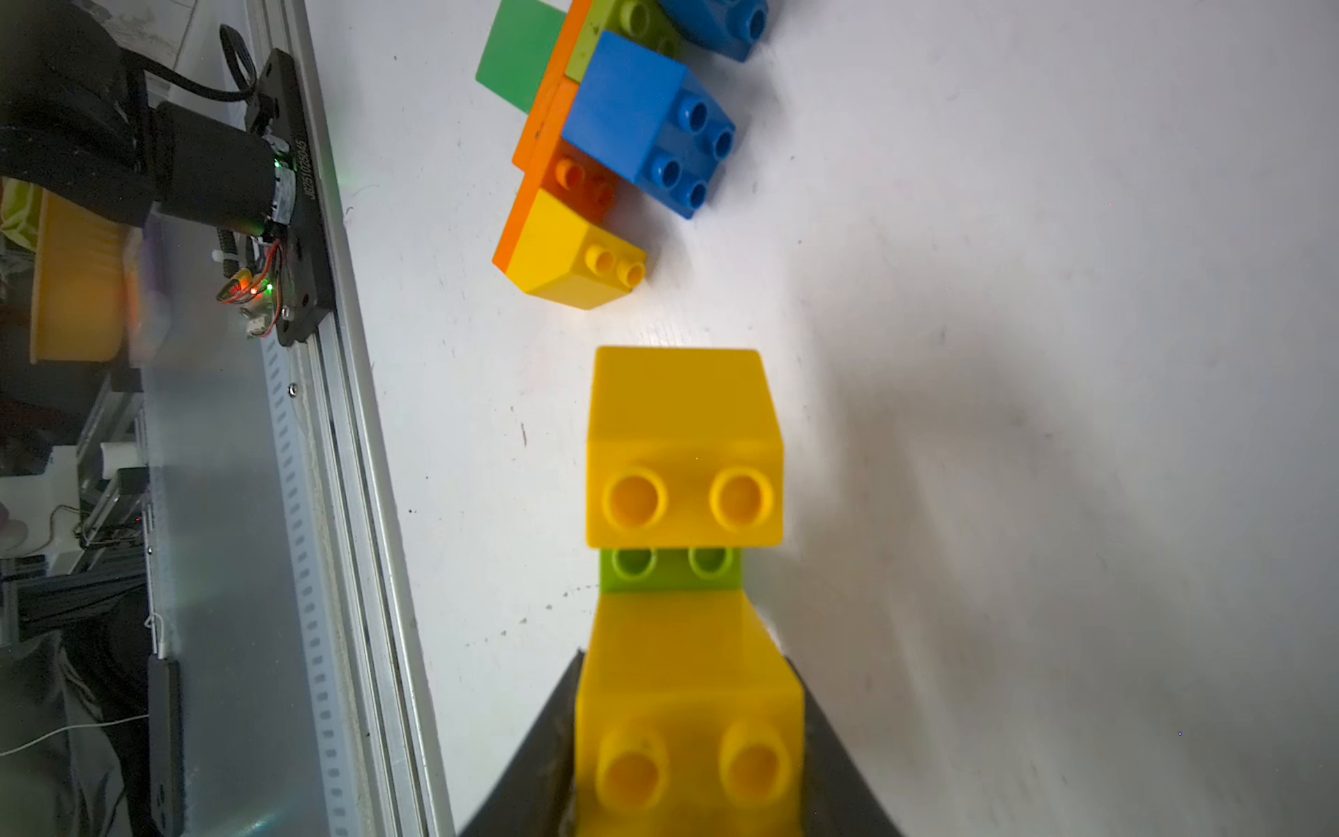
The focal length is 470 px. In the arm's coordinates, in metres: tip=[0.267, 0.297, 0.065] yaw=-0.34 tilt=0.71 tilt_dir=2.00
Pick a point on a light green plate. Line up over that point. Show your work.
Light green plate: pixel (671, 570)
Where the gripper would land: (772, 595)
Error right in the image ≈ 0.001 m
Error up in the image ≈ 0.022 m
Image right, in the arm's axes = (cos(yaw), sin(yaw)) = (cos(-0.34), sin(-0.34)) = (0.943, -0.333)
Image up, in the arm's axes = (-sin(yaw), cos(yaw)) = (0.333, 0.943)
Move = error right * image right + error up * image up = 0.001 * (0.943, -0.333) + 0.022 * (0.333, 0.943) = (0.008, 0.020) m
New position = tip + move = (0.267, 0.297) + (0.008, 0.020) = (0.275, 0.317) m
Distance to move = sqrt(0.008^2 + 0.020^2) = 0.022 m
Lined up before the move (within 0.02 m)? 0.022 >= 0.02, so no
